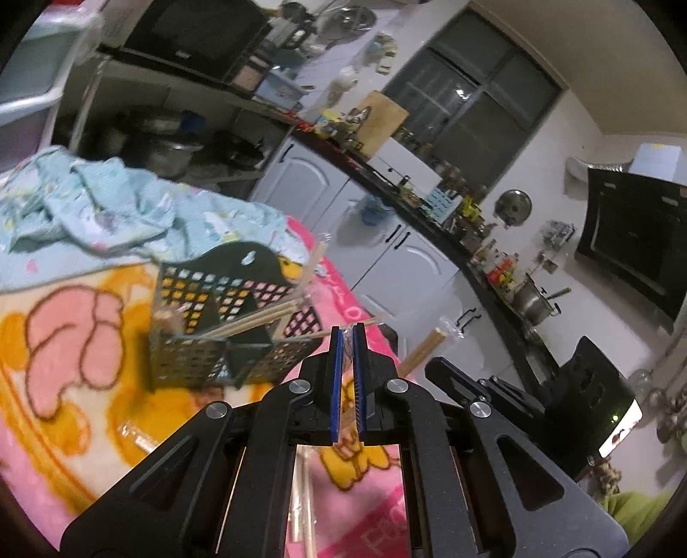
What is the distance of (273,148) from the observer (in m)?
1.356

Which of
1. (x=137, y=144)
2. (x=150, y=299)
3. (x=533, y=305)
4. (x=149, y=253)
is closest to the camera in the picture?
(x=150, y=299)

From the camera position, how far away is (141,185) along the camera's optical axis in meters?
0.330

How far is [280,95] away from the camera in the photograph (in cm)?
103.5

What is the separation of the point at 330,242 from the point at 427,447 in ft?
4.945

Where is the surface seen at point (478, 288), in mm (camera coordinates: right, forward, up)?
(661, 1175, -77)

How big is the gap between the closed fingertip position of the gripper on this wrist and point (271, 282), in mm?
183

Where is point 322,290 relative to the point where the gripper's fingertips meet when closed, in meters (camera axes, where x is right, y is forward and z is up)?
(-0.047, 0.455, -0.005)

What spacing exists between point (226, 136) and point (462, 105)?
5.852 feet

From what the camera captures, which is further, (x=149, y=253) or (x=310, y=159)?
(x=310, y=159)

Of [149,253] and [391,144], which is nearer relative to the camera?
[149,253]

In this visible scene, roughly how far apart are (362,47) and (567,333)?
2159 mm

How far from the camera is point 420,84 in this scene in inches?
67.09

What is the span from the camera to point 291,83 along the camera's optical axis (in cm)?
99.3

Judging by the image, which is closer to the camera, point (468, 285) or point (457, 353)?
point (457, 353)

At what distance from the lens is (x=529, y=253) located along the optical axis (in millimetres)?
1711

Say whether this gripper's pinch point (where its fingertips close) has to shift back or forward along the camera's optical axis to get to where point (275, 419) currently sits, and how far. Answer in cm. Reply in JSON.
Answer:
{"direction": "back", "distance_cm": 6.9}

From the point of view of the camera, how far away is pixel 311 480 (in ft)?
0.787

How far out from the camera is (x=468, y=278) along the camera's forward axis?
131.8cm

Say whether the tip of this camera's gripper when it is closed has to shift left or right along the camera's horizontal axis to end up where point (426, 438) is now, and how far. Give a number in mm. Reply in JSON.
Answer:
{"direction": "right", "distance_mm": 21}

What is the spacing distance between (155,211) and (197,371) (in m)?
0.264

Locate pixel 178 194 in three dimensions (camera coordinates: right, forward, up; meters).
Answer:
(-0.357, 0.475, 0.170)

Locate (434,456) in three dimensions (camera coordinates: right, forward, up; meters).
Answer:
(0.021, 0.049, -0.043)

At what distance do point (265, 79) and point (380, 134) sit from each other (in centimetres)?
108.3

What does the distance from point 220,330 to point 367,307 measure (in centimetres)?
150.3

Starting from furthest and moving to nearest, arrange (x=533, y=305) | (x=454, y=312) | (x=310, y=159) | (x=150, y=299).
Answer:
(x=310, y=159)
(x=454, y=312)
(x=533, y=305)
(x=150, y=299)

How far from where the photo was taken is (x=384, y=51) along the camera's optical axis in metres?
1.422
